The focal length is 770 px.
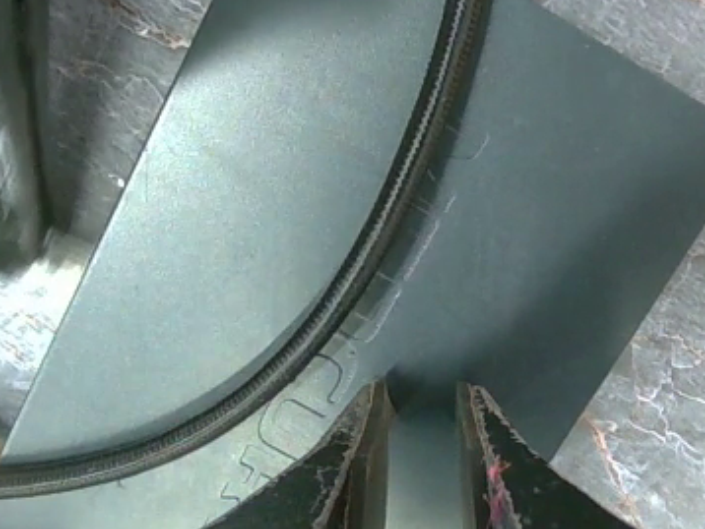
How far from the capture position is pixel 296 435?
0.515ft

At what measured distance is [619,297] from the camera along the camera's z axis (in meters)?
0.144

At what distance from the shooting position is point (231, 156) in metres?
0.150

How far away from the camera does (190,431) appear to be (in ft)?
0.520

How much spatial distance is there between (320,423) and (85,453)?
0.165 ft

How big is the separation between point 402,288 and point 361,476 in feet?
0.142

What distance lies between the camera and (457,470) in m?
0.153

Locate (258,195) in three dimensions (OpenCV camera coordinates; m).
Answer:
(-0.017, -0.013, 0.150)

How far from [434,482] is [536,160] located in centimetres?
6.8

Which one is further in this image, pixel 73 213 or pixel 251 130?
pixel 73 213

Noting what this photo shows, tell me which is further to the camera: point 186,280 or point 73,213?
point 73,213

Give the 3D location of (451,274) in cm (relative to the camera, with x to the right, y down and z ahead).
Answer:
(1.9, 0.2, 14.8)

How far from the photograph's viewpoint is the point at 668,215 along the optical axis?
0.139 metres

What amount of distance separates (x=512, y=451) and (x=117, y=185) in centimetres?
11.3

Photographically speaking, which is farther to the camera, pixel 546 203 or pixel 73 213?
pixel 73 213

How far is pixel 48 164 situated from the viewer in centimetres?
16.3

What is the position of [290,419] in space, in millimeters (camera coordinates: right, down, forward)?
(-12, 32, 157)

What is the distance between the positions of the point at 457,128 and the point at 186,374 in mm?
73

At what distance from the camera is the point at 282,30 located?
145 millimetres

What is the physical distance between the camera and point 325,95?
0.479 feet

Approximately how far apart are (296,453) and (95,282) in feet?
0.173
